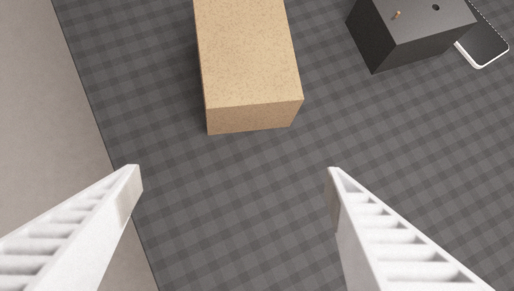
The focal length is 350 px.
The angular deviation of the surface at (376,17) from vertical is 0 degrees.
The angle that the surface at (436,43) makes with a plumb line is 0 degrees.
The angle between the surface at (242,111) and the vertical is 0 degrees.
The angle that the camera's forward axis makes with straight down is 19 degrees.
